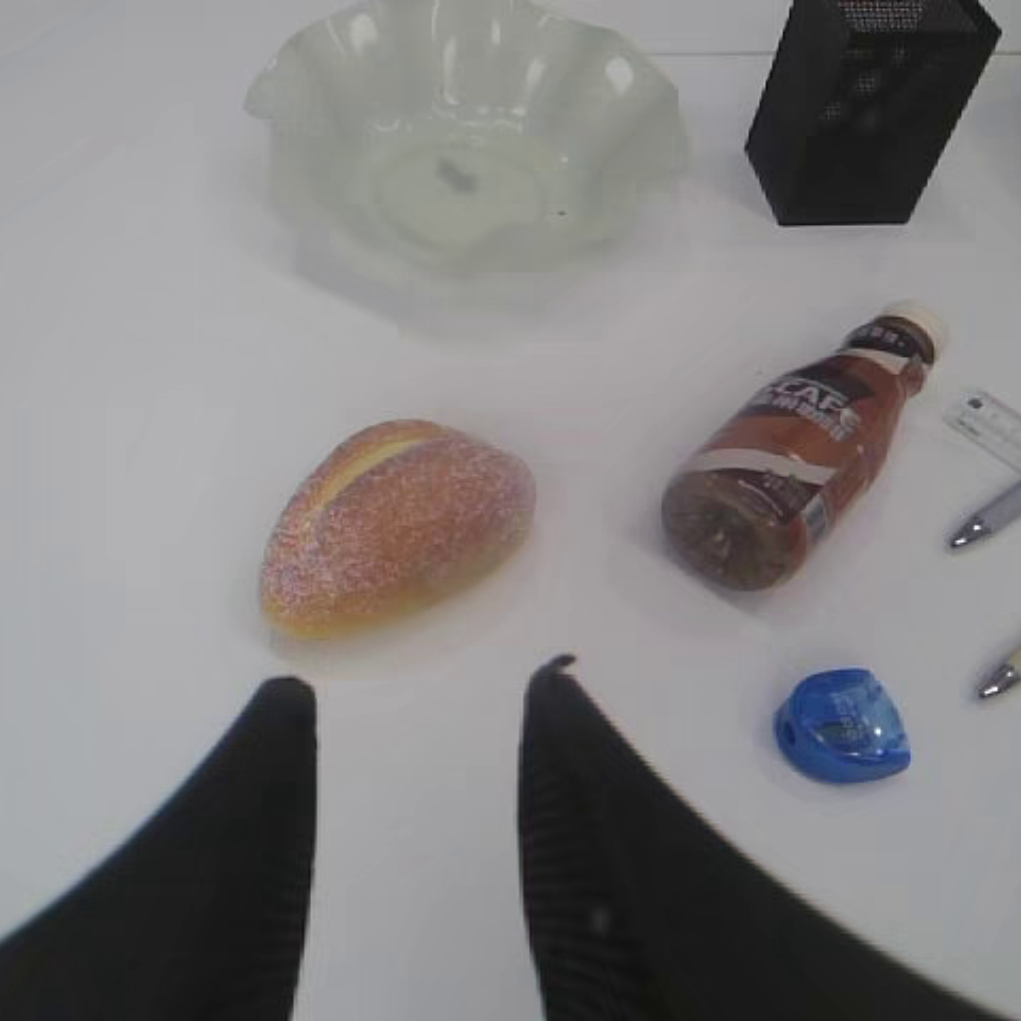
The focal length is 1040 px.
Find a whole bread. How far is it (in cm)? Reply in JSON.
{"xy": [394, 526], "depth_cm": 35.5}
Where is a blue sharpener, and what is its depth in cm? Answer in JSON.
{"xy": [843, 722], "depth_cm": 36.4}
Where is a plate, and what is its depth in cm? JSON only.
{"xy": [466, 128], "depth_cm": 59.0}
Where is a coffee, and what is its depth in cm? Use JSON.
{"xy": [802, 452], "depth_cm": 38.7}
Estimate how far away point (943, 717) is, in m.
0.39
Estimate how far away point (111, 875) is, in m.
0.08
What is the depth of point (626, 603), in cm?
41.1
